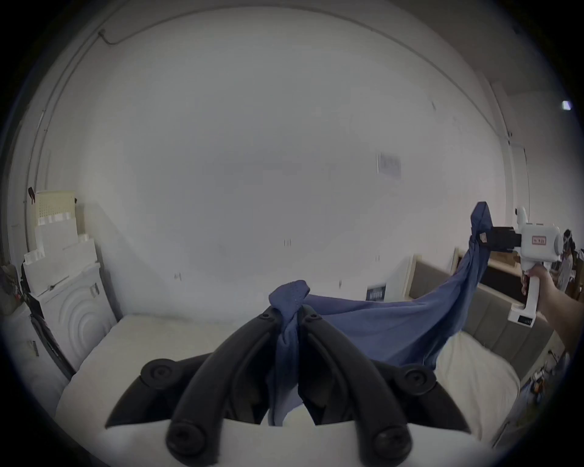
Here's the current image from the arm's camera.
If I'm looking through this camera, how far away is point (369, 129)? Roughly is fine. 89 cm
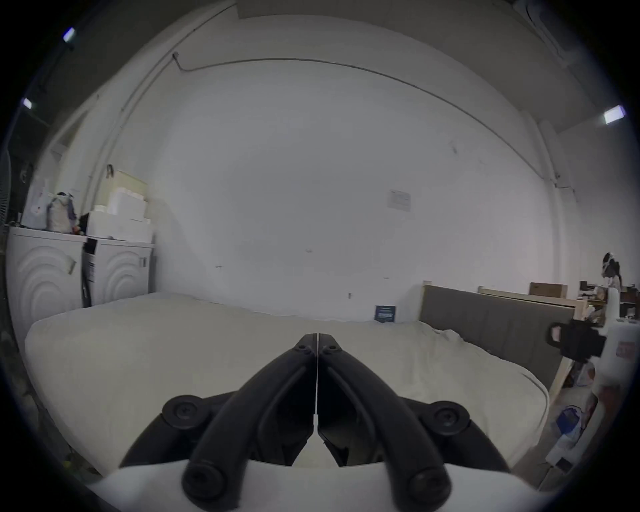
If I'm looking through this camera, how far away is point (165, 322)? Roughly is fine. 64 cm
